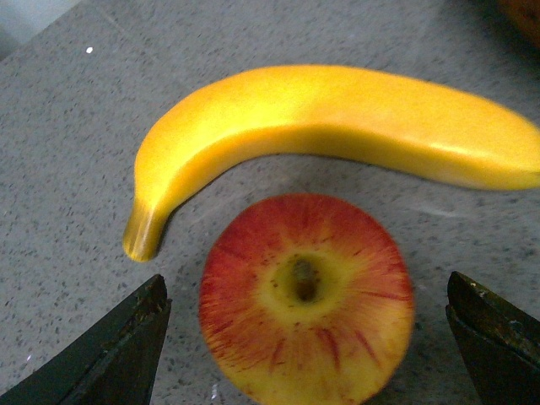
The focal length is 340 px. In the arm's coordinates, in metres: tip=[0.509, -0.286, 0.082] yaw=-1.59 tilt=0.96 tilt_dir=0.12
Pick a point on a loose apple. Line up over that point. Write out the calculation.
Loose apple: at (305, 295)
Spot straight below the gripper: (299, 278)
Offset right in the image: about 0.002 m
Offset up in the image: about -0.005 m
Image right, in the arm's axes = (cos(yaw), sin(yaw)) = (cos(-1.59), sin(-1.59)) = (-0.019, -1.000)
Image up, in the arm's axes = (-sin(yaw), cos(yaw)) = (1.000, -0.019)
Move = offset right * image right + offset up * image up = 0.002 * (-0.019, -1.000) + (-0.005) * (1.000, -0.019) = (-0.005, -0.002) m
Goal = tip + move = (0.509, -0.286) + (-0.005, -0.002) = (0.504, -0.288) m
Distance to move = sqrt((-0.005)^2 + (-0.002)^2) = 0.005 m
Lined up already (within 0.02 m)? 0.005 < 0.02, so yes
